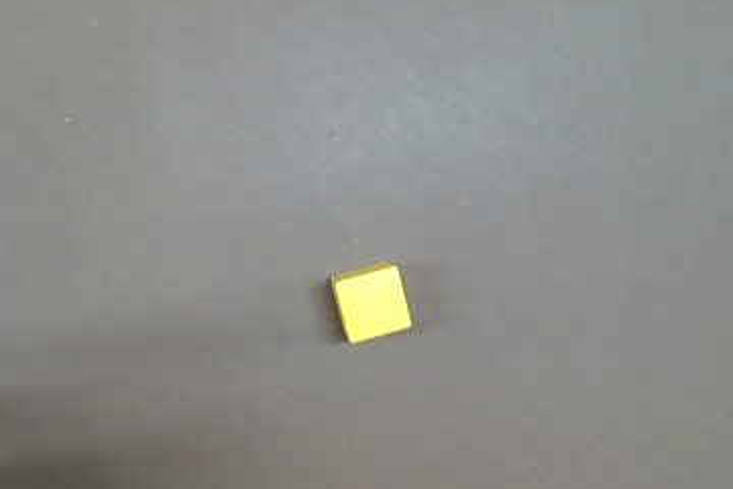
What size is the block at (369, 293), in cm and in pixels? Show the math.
Actual span ≈ 5.2 cm
Opposite edges: (363, 270), (380, 335)
Span in the image = √((380 - 363)² + (335 - 270)²) = 67 px
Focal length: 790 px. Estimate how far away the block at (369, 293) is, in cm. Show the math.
Depth = focal length × actual span / span in the image = 790 × 5.2 / 67 = 61.3 cm
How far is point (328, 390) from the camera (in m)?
0.664
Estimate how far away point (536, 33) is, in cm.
61.1
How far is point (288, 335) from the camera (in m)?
0.655
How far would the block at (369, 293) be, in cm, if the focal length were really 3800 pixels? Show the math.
Depth = focal length × actual span / span in the image = 3800 × 5.2 / 67 = 294.9 cm
